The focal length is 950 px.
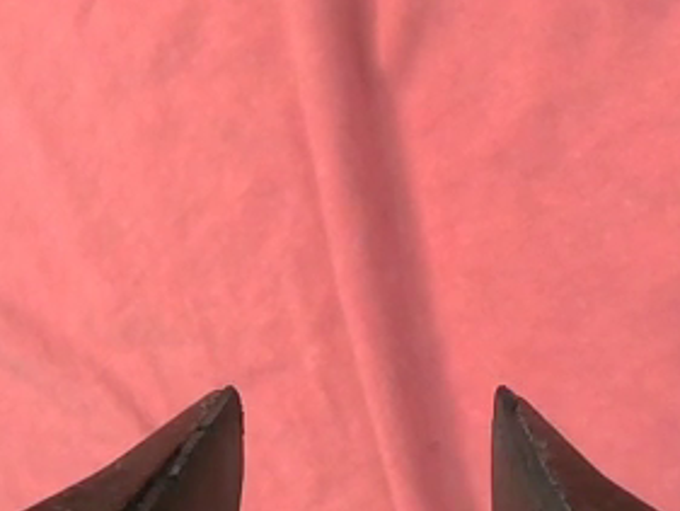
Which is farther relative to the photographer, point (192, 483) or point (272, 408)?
point (272, 408)

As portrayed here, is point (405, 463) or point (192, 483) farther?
point (405, 463)

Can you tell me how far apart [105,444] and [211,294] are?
0.070m

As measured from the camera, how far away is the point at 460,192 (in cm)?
25.3

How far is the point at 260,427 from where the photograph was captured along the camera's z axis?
29.1 centimetres

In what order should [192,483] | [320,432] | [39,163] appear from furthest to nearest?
[39,163] > [320,432] > [192,483]

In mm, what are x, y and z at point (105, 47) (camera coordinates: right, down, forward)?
(-71, -63, 295)

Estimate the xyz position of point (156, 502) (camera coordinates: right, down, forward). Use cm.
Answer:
(-1.9, 2.6, 9.9)

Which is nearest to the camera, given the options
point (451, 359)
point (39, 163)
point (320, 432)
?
point (451, 359)

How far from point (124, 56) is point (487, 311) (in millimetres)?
133

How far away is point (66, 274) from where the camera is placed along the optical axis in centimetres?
31.4

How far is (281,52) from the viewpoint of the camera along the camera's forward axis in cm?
27.0

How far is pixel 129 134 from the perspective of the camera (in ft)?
0.969

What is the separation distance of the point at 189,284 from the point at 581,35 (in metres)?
0.137

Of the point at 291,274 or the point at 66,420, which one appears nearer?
the point at 291,274

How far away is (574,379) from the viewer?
24.7cm

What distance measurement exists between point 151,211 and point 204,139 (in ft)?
0.098

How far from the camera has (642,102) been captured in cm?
23.0

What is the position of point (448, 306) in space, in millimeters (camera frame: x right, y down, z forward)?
(30, 14, 259)

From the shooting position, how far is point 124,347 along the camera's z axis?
30.9 centimetres

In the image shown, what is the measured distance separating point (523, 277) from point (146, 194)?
0.120 m

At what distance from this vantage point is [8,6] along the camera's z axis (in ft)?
1.011

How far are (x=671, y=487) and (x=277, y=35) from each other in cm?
16.2
